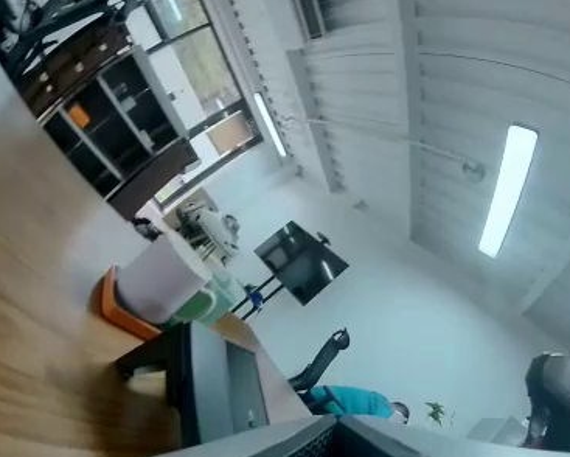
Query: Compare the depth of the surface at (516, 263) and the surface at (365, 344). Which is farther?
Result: surface at (365, 344)
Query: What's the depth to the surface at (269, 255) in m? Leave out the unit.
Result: 4.07
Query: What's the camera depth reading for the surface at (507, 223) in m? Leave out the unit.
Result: 1.42
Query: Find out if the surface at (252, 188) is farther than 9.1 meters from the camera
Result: Nope
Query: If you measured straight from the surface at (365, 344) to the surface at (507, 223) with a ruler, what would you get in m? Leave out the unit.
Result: 2.05
